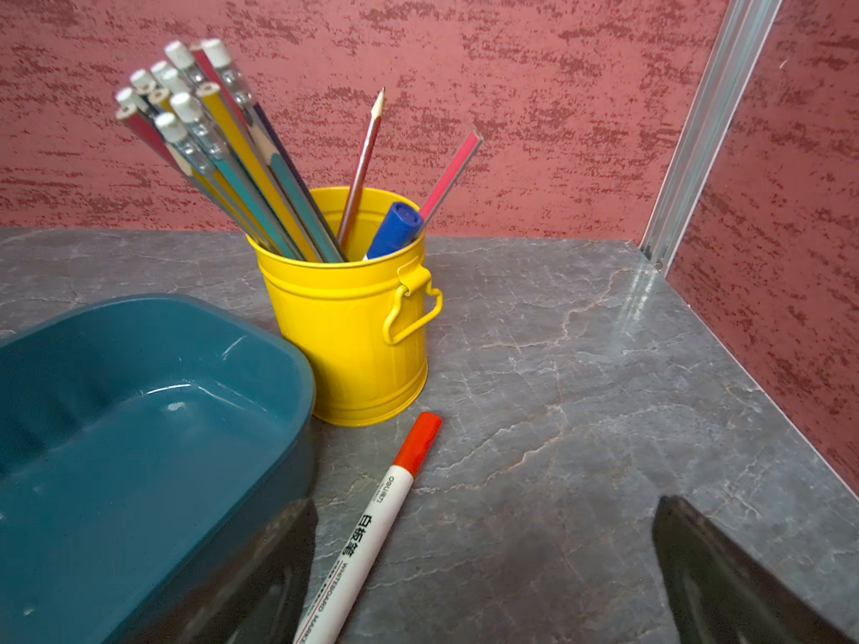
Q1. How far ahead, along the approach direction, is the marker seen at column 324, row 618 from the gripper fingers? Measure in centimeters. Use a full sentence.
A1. Only counting the approach direction, the marker seen at column 324, row 618 is forward of the fingertip plane by 1.9 cm.

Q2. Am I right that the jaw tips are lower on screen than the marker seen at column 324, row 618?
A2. No.

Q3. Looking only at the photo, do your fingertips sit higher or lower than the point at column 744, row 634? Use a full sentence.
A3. In the photo, the fingertips appear higher than the point at column 744, row 634.

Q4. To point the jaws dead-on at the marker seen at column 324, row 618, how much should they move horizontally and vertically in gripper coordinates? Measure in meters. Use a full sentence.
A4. The alignment correction needed for the marker seen at column 324, row 618 in the end effector's frame is 0.066 m to the left and 0.085 m down.

